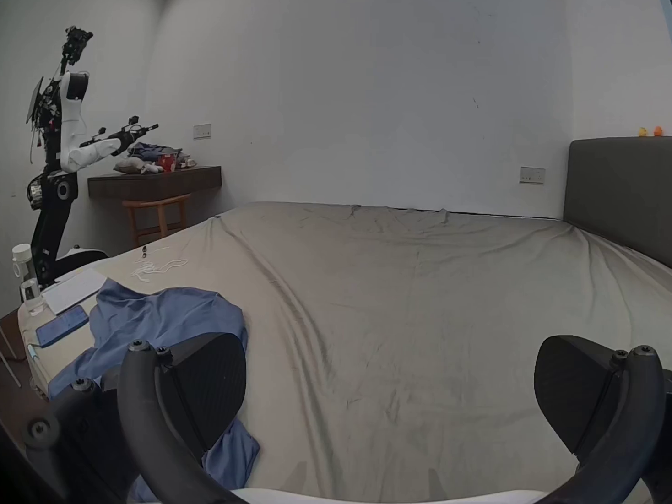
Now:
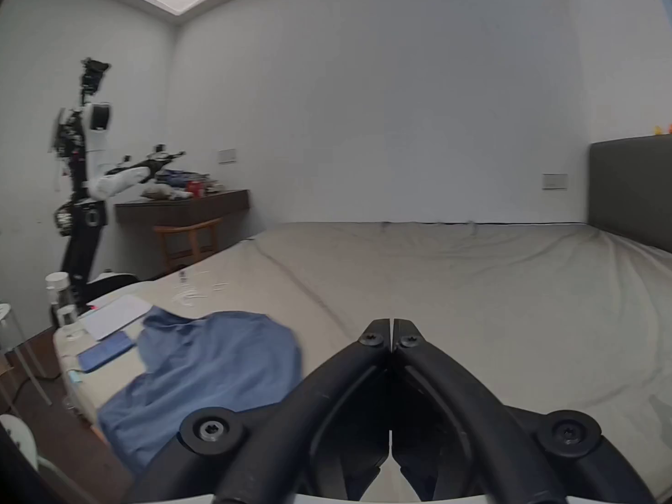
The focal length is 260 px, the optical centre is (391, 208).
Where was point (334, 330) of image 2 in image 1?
[283, 311]
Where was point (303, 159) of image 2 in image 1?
[277, 137]
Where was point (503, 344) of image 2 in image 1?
[460, 338]
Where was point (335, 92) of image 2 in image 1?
[314, 71]
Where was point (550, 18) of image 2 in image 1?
[541, 12]
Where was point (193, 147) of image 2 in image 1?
[168, 120]
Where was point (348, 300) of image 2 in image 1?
[304, 282]
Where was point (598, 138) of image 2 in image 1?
[580, 136]
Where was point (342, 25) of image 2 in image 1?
[328, 3]
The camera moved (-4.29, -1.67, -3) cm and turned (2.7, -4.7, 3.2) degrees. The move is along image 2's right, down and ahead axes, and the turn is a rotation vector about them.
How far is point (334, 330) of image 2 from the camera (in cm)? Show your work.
In image 1: (283, 311)
Lens distortion: too large to triangulate
Estimated depth ≈ 49.7 cm
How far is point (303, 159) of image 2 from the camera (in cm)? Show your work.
In image 1: (277, 137)
Lens distortion: too large to triangulate
Estimated depth ≈ 153.5 cm
